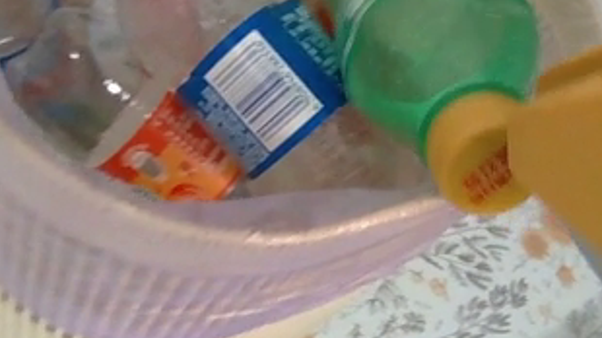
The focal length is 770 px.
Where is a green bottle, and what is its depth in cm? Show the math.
Location: (439, 39)
Opposite edges: (344, 76), (538, 42)
Size in the image = √((538 − 344)² + (76 − 42)²) = 197 px
Physical size ≈ 5.8 cm
Distance = focal length × physical size ÷ size in the image = 770 × 5.8 ÷ 197 = 22.7 cm
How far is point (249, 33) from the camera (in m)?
0.246
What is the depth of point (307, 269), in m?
0.208
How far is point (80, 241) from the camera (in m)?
0.186
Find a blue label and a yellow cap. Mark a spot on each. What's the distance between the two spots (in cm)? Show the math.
Blue label: pixel (267, 84), depth ≈ 24.9 cm
Yellow cap: pixel (467, 142), depth ≈ 18.8 cm
Offset in the image plane ≈ 6.1 cm
Depth offset = 24.9 − 18.8 = 6.1 cm
Total distance = √(offset in the image plane² + depth offset²) = √(6.1² + 6.1²) = 8.6 cm
